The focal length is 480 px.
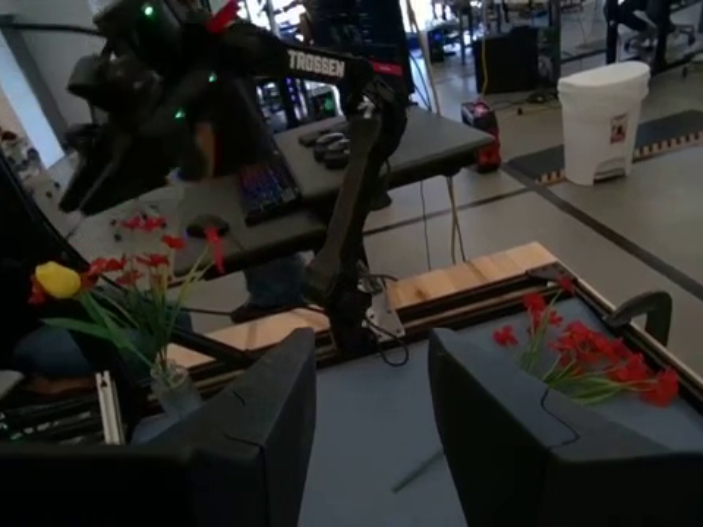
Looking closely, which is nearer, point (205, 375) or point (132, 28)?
point (132, 28)

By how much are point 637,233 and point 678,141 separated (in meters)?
1.26

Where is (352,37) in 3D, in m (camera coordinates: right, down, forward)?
(0.001, -0.539, 1.134)

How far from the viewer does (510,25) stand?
15.928 feet

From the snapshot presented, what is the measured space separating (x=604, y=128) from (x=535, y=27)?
2.47 m

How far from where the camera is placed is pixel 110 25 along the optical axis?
0.42 m

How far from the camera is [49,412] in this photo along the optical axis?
0.76 meters

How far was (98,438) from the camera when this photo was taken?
2.364 ft

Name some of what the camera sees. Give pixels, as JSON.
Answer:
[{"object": "clear vase", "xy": [172, 394]}]

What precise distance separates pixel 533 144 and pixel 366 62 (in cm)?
340.9

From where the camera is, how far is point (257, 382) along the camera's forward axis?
0.249ft

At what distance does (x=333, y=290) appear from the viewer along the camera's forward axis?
0.69m

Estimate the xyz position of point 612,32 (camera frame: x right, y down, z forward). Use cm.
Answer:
(240.8, -213.1, 447.7)

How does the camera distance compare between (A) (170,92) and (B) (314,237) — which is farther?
(B) (314,237)

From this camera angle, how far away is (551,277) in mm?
810

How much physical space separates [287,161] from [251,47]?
0.76 metres

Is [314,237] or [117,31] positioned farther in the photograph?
[314,237]

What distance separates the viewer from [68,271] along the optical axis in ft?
1.73
